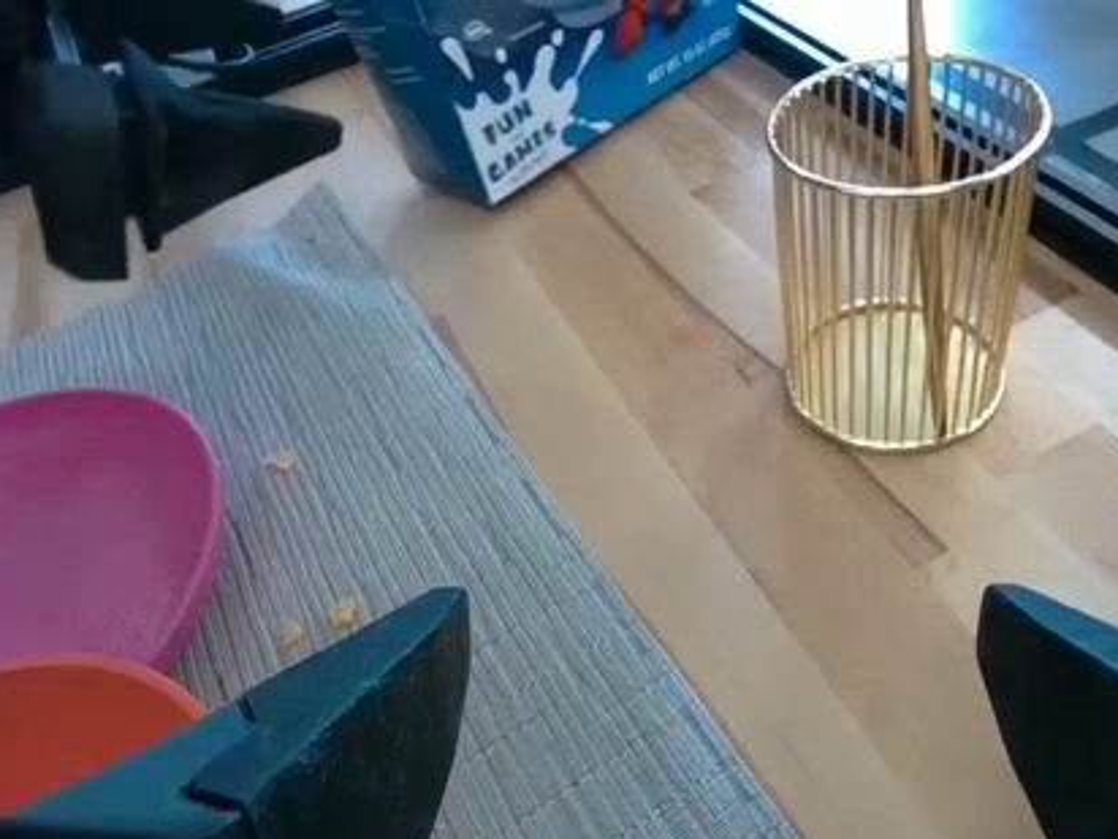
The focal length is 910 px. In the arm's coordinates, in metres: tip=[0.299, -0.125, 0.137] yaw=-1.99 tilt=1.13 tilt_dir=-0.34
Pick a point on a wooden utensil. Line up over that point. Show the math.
Wooden utensil: pixel (918, 164)
Spot straight below the gripper: below the picture
Gap right in the picture ≈ 0.058 m
Gap up in the picture ≈ 0.201 m
Picture right, in the arm's axes = (cos(yaw), sin(yaw)) = (cos(-1.99), sin(-1.99)) = (-0.407, -0.913)
Picture up, in the arm's axes = (-sin(yaw), cos(yaw)) = (0.913, -0.407)
Move = gap right × picture right + gap up × picture up = 0.058 × (-0.407, -0.913) + 0.201 × (0.913, -0.407) = (0.160, -0.135) m
Target = tip + move = (0.299, -0.125) + (0.160, -0.135) = (0.459, -0.260) m
Length of the move = √(0.160² + (-0.135)²) = 0.209 m
Lined up before moving (within 0.02 m)? 0.209 ≥ 0.02, so no
